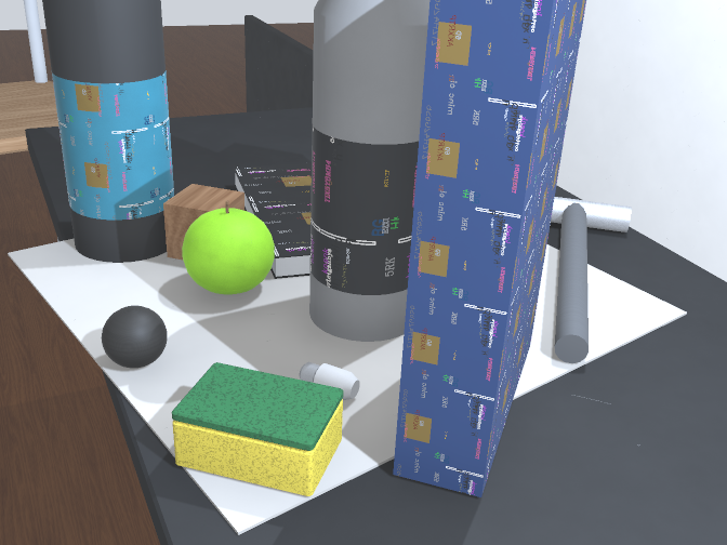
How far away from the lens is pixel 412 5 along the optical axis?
506 mm

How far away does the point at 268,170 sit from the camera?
865 mm

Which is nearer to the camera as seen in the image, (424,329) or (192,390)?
(424,329)

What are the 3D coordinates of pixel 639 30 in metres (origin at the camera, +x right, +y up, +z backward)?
(0.345, 0.302, -0.987)

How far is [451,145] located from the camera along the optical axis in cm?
37.8

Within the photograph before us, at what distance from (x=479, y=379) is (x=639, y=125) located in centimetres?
69.8

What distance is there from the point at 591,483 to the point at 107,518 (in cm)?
106.5

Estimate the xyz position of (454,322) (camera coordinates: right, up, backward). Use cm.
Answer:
(4.8, -2.6, -41.8)

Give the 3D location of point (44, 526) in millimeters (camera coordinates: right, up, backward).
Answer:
(-512, -408, -1326)

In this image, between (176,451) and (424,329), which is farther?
(176,451)

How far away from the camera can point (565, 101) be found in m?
0.487

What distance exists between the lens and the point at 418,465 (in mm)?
467

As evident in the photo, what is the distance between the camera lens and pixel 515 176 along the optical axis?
0.373 m

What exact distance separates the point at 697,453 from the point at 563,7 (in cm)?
30.1

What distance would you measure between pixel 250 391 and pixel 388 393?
0.111m

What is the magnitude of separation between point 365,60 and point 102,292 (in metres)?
0.297

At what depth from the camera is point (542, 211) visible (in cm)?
48.4

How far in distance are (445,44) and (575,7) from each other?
11.4cm

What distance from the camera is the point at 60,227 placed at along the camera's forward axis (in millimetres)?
770

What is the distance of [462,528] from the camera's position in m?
0.444
